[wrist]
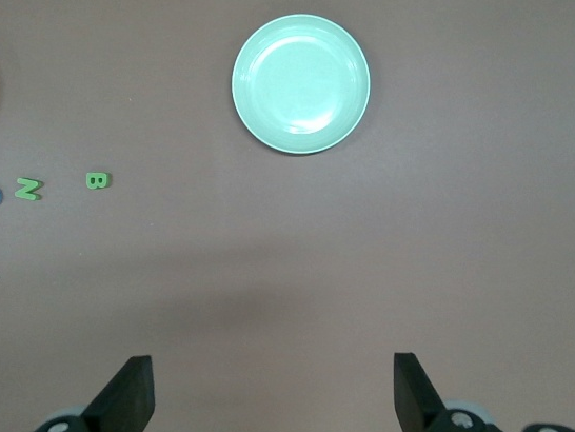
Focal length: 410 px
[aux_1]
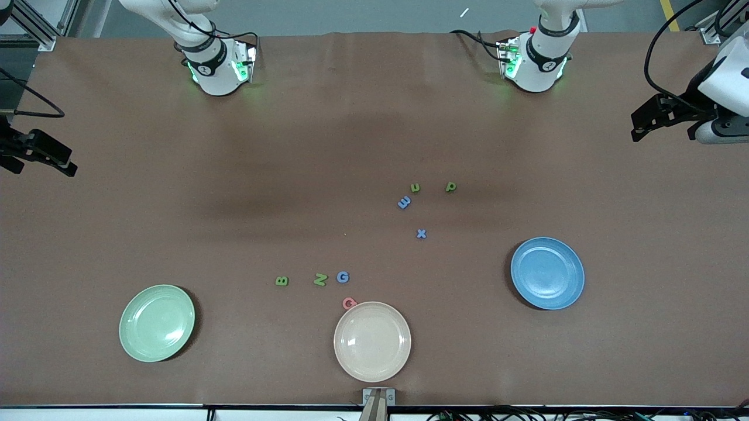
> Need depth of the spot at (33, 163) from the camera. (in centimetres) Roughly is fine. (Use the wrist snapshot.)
Roughly 63 cm from the viewpoint.
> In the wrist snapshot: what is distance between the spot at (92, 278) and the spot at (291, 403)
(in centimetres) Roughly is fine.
approx 36 cm
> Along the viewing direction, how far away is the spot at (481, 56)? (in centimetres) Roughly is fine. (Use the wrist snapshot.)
Around 59 cm.
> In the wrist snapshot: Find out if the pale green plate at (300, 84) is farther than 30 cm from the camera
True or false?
True
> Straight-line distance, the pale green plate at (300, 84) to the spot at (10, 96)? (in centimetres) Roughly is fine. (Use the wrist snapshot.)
Best guess: 44 cm.
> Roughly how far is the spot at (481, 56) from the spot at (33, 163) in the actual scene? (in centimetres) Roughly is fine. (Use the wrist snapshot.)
Approximately 69 cm.
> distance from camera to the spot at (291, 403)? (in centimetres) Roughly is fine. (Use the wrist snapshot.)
Close to 63 cm.
